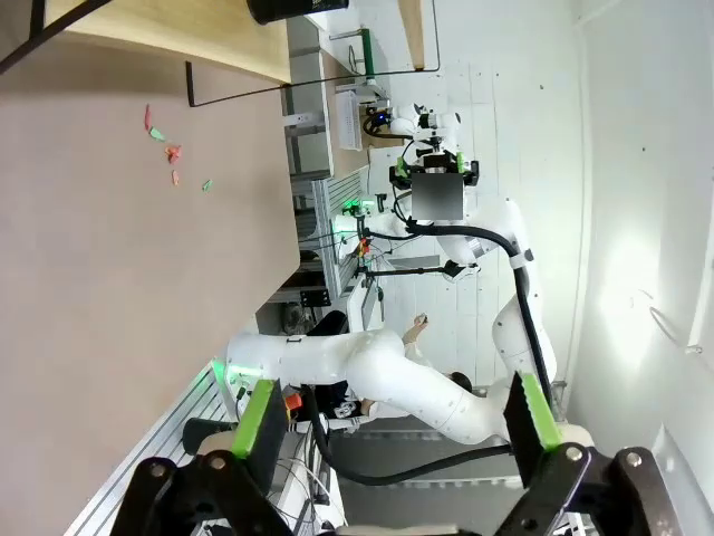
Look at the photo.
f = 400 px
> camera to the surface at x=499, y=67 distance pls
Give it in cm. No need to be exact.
282
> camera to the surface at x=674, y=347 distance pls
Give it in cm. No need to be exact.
167
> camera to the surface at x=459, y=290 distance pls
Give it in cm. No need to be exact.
347
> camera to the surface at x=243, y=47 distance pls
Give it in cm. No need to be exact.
37
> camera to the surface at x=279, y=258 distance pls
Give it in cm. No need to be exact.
88
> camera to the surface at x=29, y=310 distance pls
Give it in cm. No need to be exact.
27
